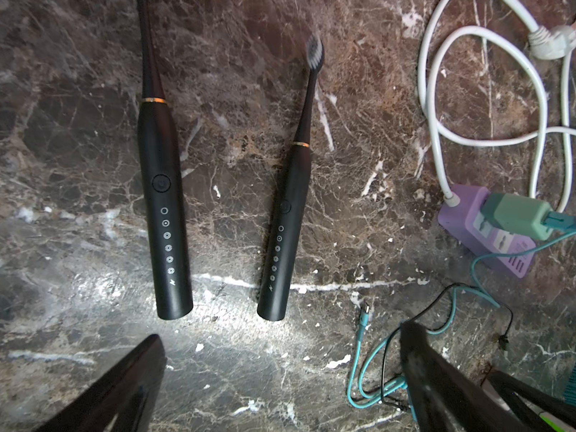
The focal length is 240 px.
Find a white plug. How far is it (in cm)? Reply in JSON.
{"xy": [552, 44], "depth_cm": 29.0}
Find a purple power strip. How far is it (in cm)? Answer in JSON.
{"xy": [461, 219], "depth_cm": 26.4}
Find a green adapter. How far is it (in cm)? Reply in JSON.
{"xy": [516, 213], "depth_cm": 23.7}
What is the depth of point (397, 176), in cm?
25.4
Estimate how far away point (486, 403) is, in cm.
6.2
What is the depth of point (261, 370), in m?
0.227
